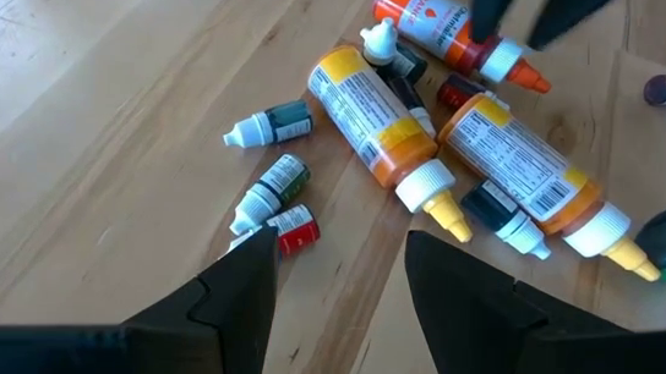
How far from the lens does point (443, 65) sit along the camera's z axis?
0.872 ft

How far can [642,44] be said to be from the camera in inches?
11.69

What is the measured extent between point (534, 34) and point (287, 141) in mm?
159

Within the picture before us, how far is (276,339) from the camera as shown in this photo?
0.18m

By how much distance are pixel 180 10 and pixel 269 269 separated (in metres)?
0.24

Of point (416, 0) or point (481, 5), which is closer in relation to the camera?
point (481, 5)

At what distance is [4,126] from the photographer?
0.691 ft

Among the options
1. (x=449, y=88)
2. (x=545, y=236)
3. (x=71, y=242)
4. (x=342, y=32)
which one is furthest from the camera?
(x=342, y=32)

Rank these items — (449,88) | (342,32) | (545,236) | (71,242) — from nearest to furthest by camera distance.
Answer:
(71,242), (545,236), (449,88), (342,32)

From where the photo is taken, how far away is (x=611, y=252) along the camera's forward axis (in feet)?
0.65

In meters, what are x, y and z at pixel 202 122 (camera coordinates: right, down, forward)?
(-0.076, -0.037, 0.226)

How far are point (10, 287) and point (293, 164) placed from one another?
144 millimetres

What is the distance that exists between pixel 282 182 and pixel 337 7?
0.505 ft

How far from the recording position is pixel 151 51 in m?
0.24

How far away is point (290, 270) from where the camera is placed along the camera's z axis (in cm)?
19.5

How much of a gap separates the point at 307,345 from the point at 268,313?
99mm

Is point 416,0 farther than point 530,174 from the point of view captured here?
Yes

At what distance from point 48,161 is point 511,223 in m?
0.24

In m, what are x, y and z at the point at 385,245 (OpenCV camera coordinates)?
(0.026, 0.030, 0.206)

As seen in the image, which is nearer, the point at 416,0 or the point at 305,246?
the point at 305,246

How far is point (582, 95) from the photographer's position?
268 mm

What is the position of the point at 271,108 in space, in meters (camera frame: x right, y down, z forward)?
(-0.038, -0.047, 0.236)

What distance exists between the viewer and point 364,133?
0.673ft
